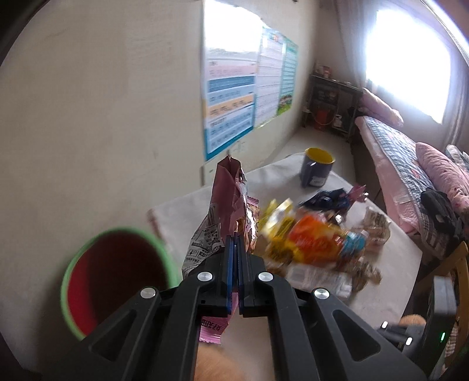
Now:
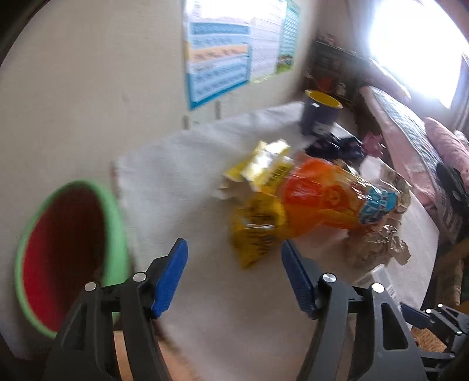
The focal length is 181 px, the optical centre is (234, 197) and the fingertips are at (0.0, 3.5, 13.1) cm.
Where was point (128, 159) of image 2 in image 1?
[164, 211]
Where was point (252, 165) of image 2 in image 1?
[268, 223]
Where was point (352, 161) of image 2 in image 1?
[340, 210]
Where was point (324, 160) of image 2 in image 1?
[316, 215]
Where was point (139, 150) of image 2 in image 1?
[172, 203]
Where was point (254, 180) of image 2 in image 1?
[269, 232]
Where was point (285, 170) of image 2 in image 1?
[290, 223]
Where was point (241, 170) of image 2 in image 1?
[260, 227]
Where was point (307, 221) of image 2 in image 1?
[306, 260]
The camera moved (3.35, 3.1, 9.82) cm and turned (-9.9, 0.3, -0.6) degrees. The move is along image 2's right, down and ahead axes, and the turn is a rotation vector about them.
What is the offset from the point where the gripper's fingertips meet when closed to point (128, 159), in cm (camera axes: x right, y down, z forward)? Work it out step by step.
In image 1: (164, 211)
Lens distortion: too large to triangulate
Depth by eye ≈ 27.5 cm
Right of the camera ≈ -18.7 cm
Down from the camera ≈ -6.7 cm
From the fingertips = (right, down, depth) - fingertips = (-18.7, -6.7, 27.5) - (0.0, 3.5, 13.1) = (-18.7, -10.2, 14.4) cm
Between the fingers? no
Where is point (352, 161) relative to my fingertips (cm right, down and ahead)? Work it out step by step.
In image 1: (340, 210)
Lens distortion: too large to triangulate
Depth by eye ≈ 25.1 cm
Right of the camera ≈ 19.8 cm
Down from the camera ≈ -6.0 cm
From the fingertips = (right, down, depth) - fingertips = (19.8, -6.0, 25.1) - (0.0, 3.5, 13.1) = (19.8, -9.5, 12.0) cm
Between the fingers? no
